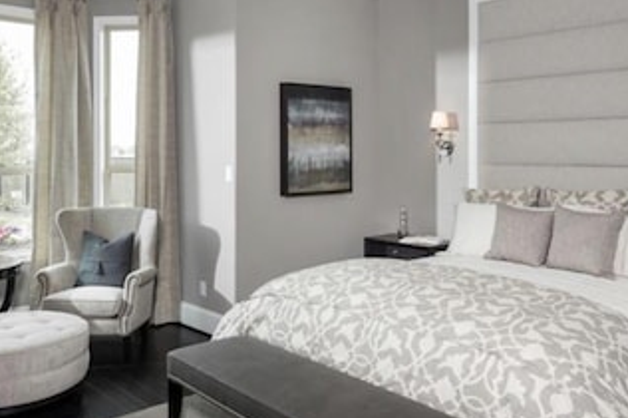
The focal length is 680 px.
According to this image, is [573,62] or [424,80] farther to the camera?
[424,80]

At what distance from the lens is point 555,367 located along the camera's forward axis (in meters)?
2.41

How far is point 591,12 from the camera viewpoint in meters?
4.60

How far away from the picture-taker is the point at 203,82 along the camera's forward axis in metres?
5.33

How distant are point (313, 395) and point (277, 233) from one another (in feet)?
8.91

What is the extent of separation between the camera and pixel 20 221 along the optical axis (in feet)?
17.9

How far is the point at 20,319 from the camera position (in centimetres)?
386

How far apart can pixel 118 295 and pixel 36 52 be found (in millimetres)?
2111

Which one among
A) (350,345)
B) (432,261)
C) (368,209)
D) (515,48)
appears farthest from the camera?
(368,209)

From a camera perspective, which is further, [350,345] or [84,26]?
[84,26]

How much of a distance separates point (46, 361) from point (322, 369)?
60.4 inches

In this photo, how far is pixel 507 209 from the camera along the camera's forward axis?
434 cm

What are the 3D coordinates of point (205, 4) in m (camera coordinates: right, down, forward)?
(-0.84, -1.56, 5.25)

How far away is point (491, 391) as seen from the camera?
8.07 feet

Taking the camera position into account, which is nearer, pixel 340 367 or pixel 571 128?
pixel 340 367

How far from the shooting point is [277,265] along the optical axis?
5.32m

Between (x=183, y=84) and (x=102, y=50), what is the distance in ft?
2.62

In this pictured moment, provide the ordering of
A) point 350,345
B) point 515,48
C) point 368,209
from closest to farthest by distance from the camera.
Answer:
point 350,345
point 515,48
point 368,209

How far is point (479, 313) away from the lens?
9.18 ft

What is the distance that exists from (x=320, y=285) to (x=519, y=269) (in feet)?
4.16

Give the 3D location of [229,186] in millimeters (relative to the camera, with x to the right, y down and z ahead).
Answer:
(-638, -167, 5098)

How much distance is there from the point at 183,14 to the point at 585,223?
135 inches

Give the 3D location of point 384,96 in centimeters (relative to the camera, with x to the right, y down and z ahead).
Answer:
(60, -96, 591)
